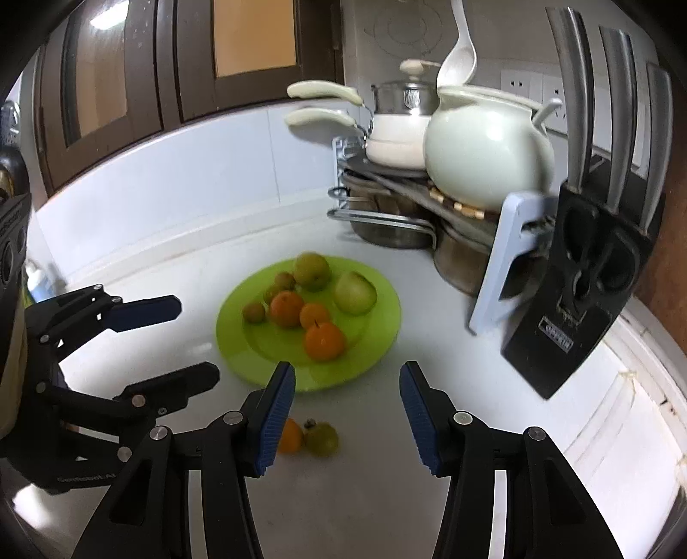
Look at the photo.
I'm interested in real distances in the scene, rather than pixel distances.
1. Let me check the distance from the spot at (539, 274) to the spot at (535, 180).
6.5 inches
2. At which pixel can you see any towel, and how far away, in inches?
No towel in this image
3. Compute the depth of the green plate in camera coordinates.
10.1 inches
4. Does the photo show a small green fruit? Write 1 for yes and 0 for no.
1
